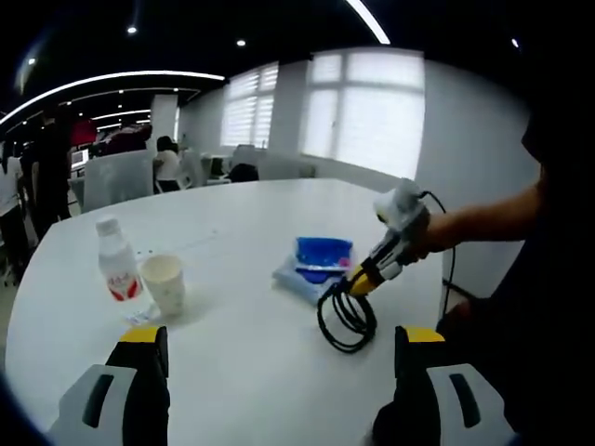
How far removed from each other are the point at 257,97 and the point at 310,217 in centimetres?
330.3

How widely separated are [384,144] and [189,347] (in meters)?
2.253

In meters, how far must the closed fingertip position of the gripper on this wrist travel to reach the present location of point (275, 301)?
0.219

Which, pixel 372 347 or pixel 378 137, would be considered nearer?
pixel 372 347

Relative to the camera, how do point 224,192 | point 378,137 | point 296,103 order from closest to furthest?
1. point 224,192
2. point 378,137
3. point 296,103

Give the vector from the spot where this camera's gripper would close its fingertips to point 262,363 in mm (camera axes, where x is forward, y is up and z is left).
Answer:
(97, -129, 41)

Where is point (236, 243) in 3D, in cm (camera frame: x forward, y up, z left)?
(47.5, -3.1, 14.3)

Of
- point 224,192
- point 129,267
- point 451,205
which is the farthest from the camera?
point 451,205

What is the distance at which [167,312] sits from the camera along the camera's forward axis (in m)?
0.255

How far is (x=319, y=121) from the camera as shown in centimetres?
228.5

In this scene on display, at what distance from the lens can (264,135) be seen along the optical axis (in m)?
2.999

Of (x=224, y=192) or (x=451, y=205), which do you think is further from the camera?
(x=451, y=205)

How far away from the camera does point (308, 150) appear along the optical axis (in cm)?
253.3

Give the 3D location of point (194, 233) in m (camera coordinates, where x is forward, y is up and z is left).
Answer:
(0.498, -0.006, 0.276)

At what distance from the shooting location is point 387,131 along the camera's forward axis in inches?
69.10

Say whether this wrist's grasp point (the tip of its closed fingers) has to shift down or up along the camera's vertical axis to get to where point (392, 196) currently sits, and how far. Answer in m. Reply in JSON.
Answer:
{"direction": "up", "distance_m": 0.102}

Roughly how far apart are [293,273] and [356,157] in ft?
6.854

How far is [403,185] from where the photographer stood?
0.249 metres

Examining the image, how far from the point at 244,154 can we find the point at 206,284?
2642mm

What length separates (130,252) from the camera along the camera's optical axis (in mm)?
191

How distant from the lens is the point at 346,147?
2149 millimetres

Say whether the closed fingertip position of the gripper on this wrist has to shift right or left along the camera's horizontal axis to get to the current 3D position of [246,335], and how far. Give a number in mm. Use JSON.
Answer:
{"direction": "left", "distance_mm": 69}

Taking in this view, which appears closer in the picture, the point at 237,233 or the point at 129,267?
the point at 129,267

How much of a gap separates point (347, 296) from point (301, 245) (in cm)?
17.0

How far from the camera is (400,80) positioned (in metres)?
1.433

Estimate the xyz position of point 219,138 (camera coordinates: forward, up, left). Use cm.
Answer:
(386.7, 208.5, 167.8)

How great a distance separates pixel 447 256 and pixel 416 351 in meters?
2.147
